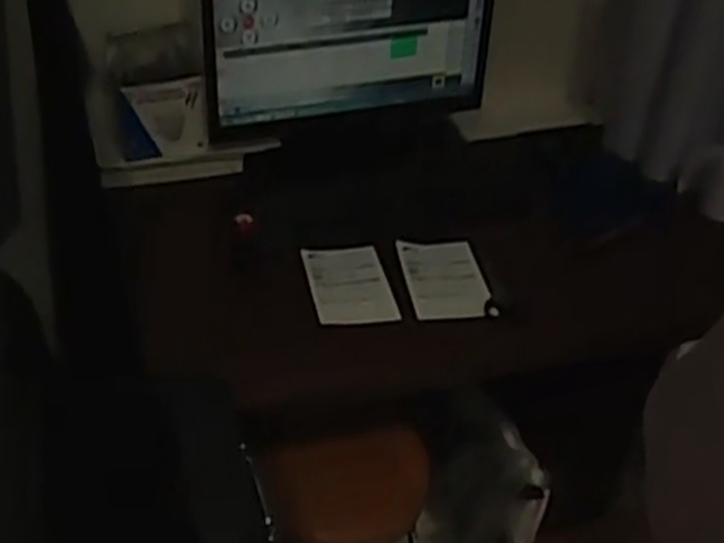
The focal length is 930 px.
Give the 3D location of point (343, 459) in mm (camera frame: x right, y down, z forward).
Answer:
(-26, 260, 1282)

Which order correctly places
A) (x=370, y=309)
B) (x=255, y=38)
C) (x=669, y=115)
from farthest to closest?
(x=669, y=115) → (x=255, y=38) → (x=370, y=309)

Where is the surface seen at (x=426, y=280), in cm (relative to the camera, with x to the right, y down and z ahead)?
(8.5, 1.3, 127.8)

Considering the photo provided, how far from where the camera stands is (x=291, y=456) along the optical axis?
48.58 inches

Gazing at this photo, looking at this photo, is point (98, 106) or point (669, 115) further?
point (669, 115)

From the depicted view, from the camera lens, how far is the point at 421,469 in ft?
4.561

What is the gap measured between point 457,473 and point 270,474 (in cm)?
55.2

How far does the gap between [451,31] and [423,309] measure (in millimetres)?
464

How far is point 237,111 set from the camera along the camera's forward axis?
1.400 m

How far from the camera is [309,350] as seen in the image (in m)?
1.151

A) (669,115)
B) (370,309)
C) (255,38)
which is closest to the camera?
(370,309)

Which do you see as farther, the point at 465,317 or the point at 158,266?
the point at 158,266

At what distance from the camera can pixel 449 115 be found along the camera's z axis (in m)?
1.531

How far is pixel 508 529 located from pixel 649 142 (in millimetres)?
691

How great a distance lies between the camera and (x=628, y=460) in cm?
166.8

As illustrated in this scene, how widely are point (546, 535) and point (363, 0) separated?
3.113 feet

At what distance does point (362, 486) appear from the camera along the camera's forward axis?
128.6cm

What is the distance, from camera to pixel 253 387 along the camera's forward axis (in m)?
1.083

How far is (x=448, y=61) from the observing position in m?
1.465

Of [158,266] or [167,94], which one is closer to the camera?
[167,94]

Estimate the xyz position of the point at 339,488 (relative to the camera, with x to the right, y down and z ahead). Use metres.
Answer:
(-0.031, 0.297, 1.260)

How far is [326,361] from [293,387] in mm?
68

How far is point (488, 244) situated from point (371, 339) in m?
0.263
